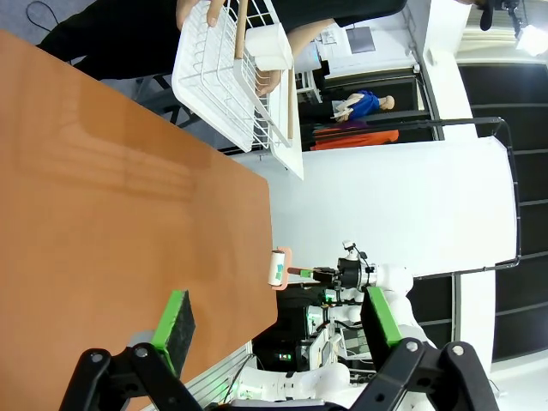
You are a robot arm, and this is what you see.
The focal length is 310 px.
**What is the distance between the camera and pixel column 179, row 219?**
0.664 metres

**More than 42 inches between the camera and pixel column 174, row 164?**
No

